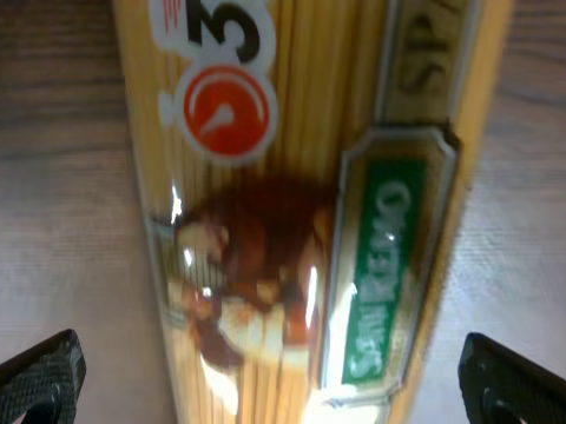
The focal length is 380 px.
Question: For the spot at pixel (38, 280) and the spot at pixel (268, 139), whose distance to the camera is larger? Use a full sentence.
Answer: Measured from the camera, the farther of the spot at pixel (38, 280) and the spot at pixel (268, 139) is the spot at pixel (38, 280).

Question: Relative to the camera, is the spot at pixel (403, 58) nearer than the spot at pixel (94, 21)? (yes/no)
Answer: yes

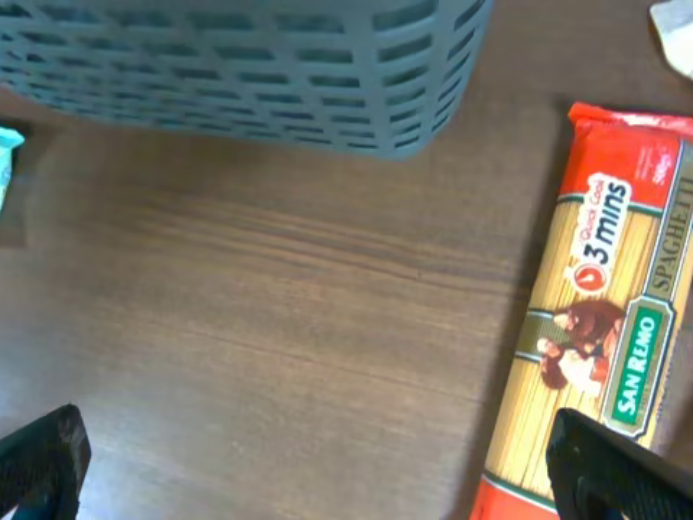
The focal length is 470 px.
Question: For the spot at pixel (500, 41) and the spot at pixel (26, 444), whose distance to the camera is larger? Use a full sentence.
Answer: Measured from the camera, the farther of the spot at pixel (500, 41) and the spot at pixel (26, 444) is the spot at pixel (500, 41).

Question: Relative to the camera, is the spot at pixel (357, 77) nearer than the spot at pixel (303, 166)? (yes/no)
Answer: yes

